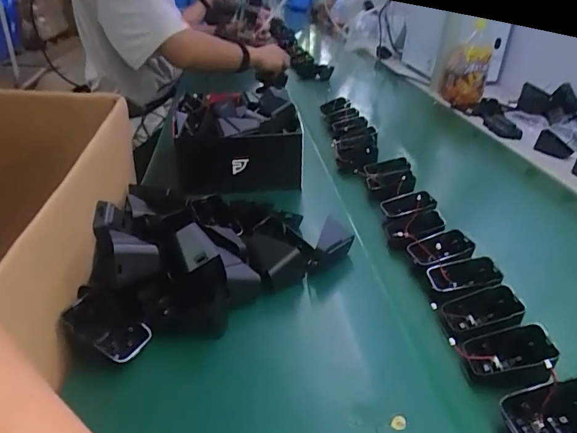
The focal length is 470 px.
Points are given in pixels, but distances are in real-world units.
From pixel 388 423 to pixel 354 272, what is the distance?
8.42 inches

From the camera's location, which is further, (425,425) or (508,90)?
(508,90)

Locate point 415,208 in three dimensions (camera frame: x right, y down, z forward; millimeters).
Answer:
(168, -10, 622)

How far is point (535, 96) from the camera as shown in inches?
47.95

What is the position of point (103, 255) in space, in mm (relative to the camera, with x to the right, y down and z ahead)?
(-194, 41, 496)

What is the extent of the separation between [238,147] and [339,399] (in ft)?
1.36

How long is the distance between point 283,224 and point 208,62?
82.5 cm

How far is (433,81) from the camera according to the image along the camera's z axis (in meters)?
1.40

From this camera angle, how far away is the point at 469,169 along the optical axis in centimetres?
132.6

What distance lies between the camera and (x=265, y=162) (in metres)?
0.70

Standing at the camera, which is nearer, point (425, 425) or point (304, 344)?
point (425, 425)

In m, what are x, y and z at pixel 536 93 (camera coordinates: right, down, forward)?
(0.636, -0.316, 1.216)

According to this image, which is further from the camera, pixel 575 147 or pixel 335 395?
pixel 575 147

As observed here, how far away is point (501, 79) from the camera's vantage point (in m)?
1.53

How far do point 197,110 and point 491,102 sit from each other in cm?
78.6

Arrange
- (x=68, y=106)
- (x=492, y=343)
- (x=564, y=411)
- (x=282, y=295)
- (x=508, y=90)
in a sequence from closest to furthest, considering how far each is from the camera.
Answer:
(x=564, y=411), (x=492, y=343), (x=282, y=295), (x=68, y=106), (x=508, y=90)

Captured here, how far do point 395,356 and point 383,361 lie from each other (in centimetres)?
1.3

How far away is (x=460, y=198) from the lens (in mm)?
1379

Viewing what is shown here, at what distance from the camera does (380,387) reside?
39.3 cm

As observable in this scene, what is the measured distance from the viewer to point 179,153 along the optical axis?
2.490ft

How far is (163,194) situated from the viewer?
62.4 centimetres

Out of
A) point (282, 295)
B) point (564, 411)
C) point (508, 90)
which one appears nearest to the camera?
point (564, 411)

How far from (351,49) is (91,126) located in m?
1.84
